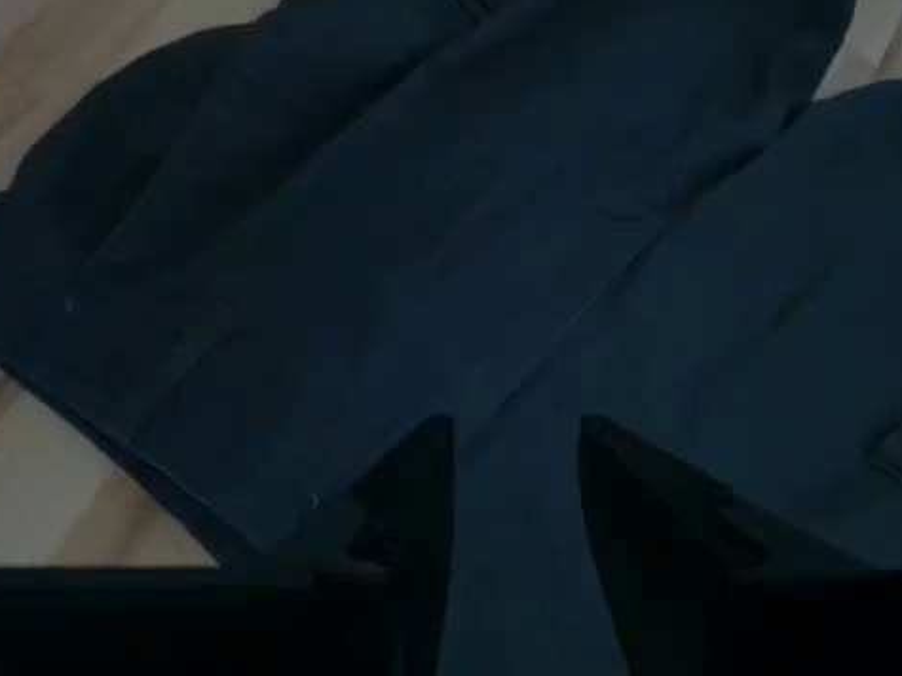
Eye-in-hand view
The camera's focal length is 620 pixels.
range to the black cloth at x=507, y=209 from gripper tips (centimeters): 19
